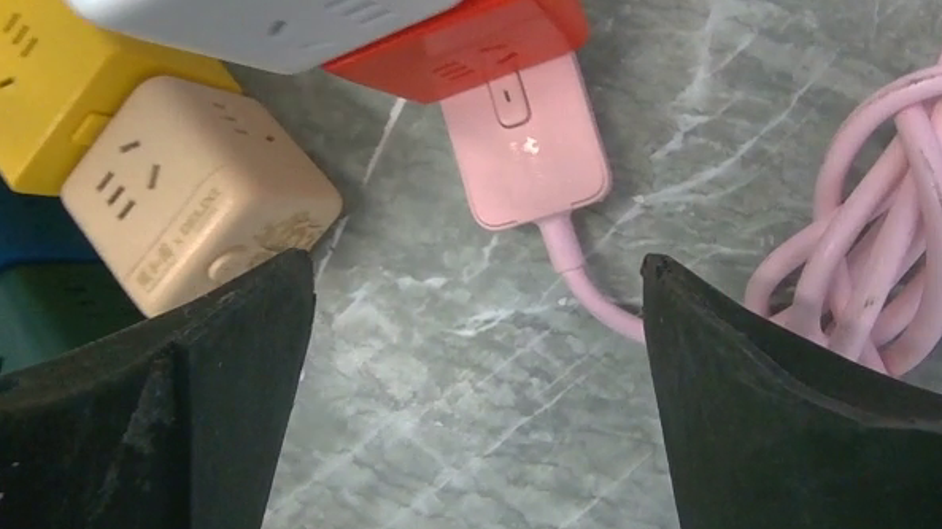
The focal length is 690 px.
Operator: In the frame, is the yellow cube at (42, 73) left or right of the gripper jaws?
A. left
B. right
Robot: A.
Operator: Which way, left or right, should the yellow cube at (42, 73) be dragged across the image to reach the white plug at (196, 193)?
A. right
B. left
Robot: A.
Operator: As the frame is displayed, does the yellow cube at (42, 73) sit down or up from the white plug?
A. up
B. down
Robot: A.
